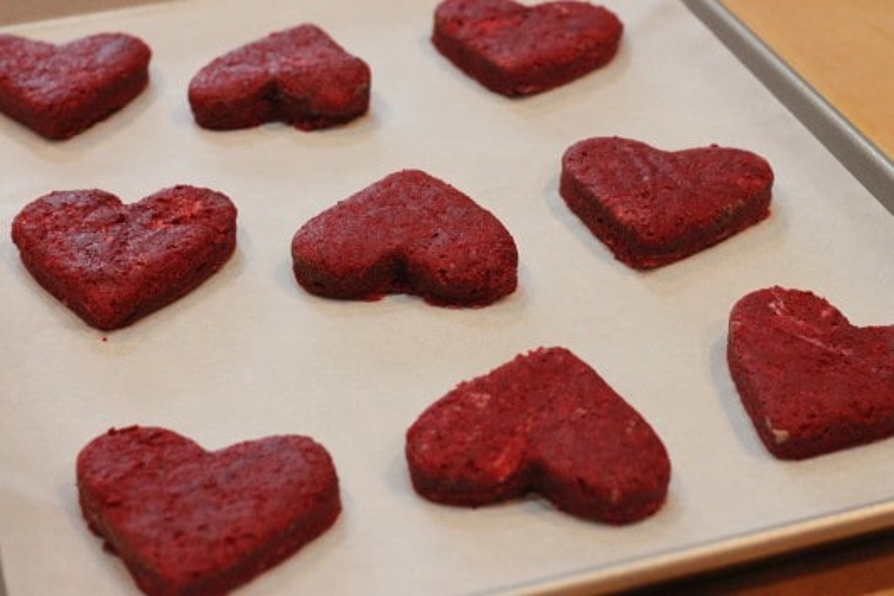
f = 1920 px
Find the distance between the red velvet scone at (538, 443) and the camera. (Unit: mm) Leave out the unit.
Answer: 544
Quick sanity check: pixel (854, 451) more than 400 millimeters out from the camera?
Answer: Yes.
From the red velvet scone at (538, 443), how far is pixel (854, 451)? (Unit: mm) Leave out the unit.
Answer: 95
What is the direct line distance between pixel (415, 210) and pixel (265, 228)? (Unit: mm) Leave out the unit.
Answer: 58
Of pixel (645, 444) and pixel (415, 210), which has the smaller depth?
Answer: pixel (645, 444)
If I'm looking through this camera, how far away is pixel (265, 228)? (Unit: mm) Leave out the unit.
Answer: 657
